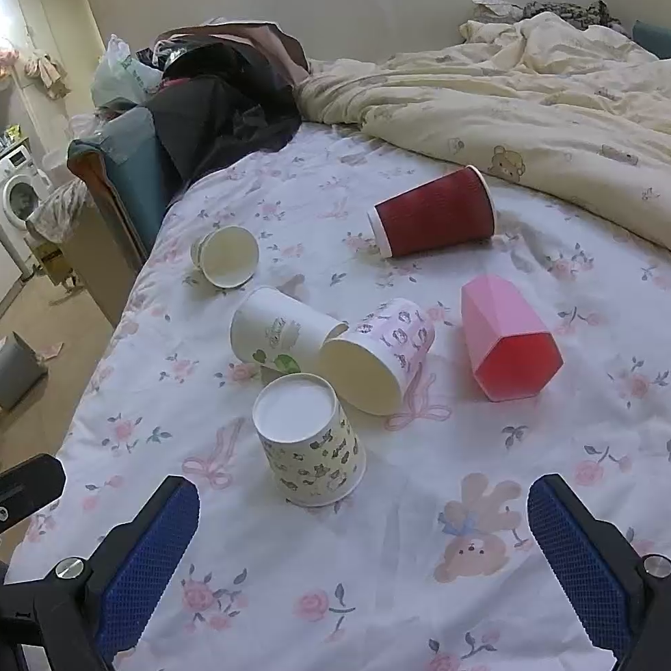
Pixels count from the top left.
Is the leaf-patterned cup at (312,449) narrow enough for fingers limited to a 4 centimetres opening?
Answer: no
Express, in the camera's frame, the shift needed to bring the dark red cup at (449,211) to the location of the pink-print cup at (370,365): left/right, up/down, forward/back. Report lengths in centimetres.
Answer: left 8.7 centimetres, down 16.3 centimetres and back 13.2 centimetres
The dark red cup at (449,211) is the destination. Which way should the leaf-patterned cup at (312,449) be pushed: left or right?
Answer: right
